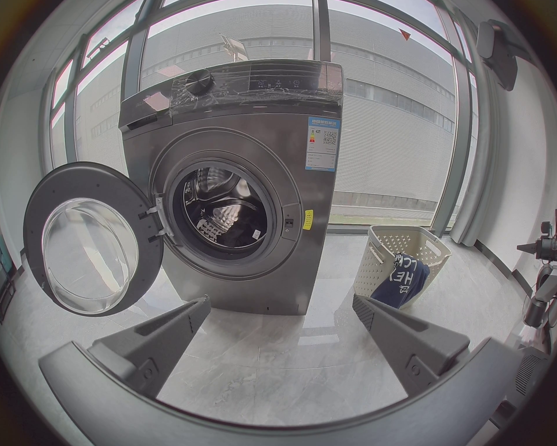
pixel 186,210 further than 19 centimetres from cam
True or false?

True.

Estimate the distance that separates pixel 319,130 and pixel 211,120.

22.9 centimetres.

For my depth test, please say which of pixel 218,265 and pixel 211,120 is the farther object.

Pixel 218,265.

What distance is pixel 319,130 from the camera at?

27.4 centimetres.

Find the depth of pixel 232,334.

52.3 centimetres.

What's the spatial distance between pixel 218,265 and pixel 217,341?

33.4 centimetres.

